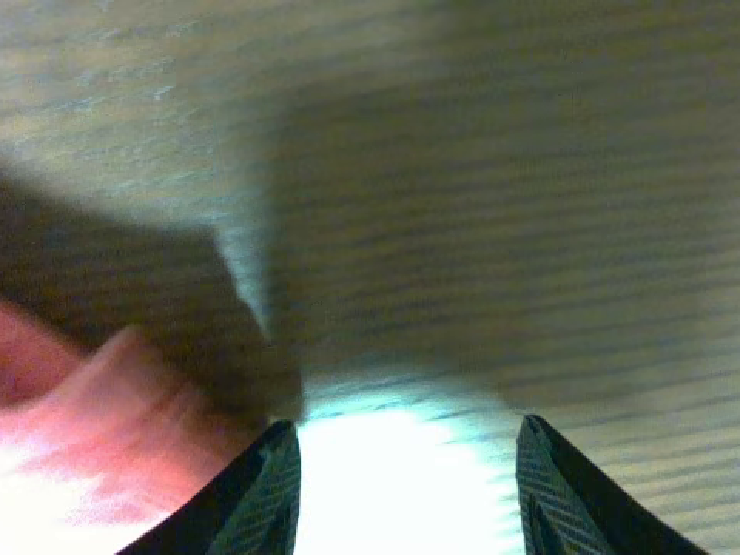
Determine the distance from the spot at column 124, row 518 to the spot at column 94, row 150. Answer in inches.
2.9 inches
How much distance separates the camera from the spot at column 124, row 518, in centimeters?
10.7 centimeters
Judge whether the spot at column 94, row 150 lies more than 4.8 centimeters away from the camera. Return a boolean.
true
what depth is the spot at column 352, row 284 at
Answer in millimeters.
103 millimeters
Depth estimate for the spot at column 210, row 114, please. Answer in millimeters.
96 millimeters
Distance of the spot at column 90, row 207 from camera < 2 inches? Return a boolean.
false
